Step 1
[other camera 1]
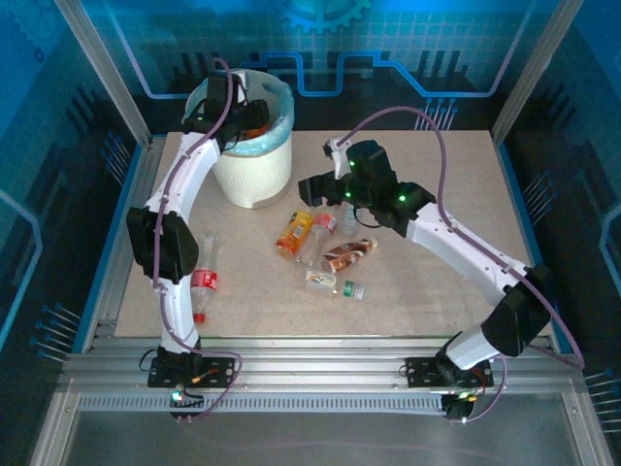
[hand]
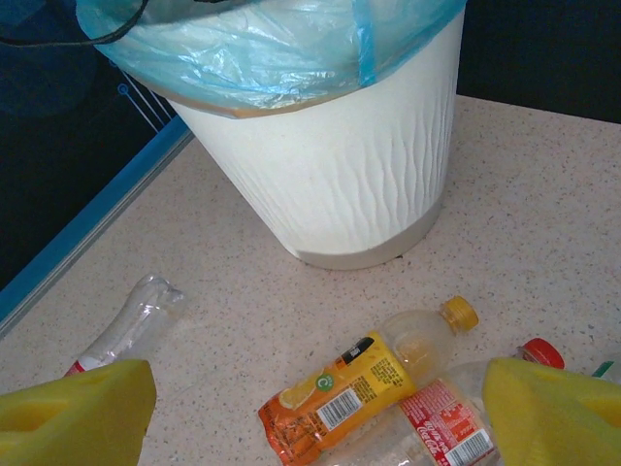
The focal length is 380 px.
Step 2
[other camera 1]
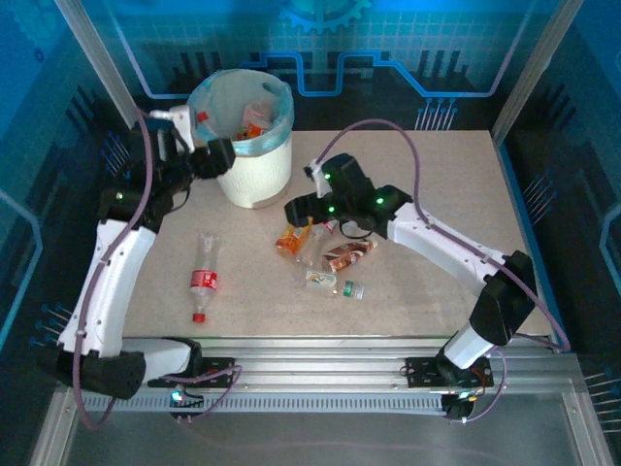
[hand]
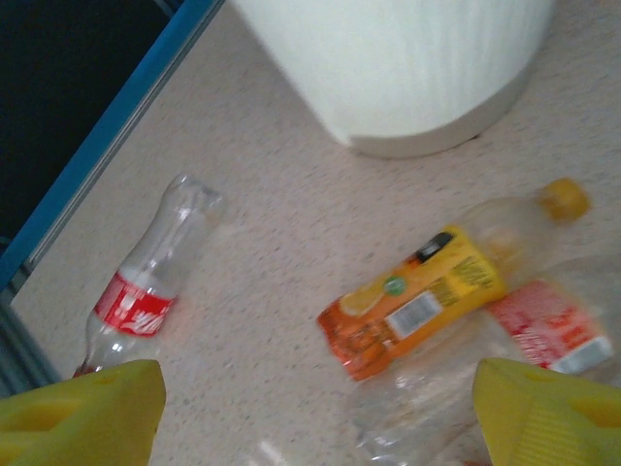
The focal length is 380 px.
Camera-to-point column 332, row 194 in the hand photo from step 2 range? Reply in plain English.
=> About 37.3 cm.
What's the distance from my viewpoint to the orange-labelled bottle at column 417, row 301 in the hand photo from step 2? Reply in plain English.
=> Looks like 25.5 cm.
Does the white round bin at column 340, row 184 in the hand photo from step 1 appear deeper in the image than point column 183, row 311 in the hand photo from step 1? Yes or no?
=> no
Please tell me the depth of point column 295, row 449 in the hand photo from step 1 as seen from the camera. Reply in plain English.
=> Around 29.5 cm.
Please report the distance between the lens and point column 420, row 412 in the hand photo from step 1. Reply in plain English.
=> 28.1 cm from the camera.
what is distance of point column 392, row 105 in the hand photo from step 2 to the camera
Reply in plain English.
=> Roughly 27.7 cm from the viewpoint.
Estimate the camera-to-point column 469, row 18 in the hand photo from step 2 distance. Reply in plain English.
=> The camera is 21.2 cm from point column 469, row 18 in the hand photo from step 2.
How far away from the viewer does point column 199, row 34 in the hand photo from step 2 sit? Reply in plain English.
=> Its depth is about 54.8 cm.
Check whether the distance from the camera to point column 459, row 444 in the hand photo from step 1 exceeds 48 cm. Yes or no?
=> no
